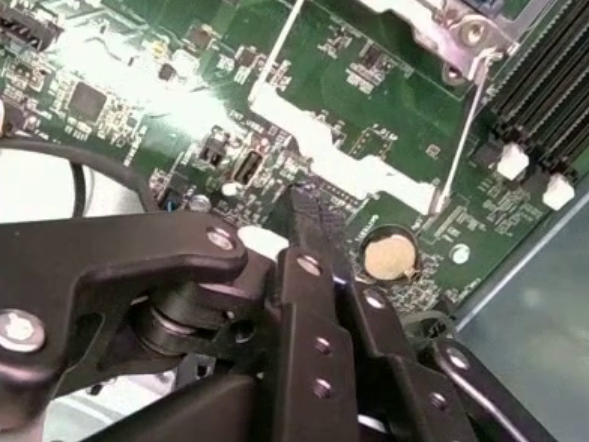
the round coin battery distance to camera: 225 millimeters
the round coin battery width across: 22 millimeters
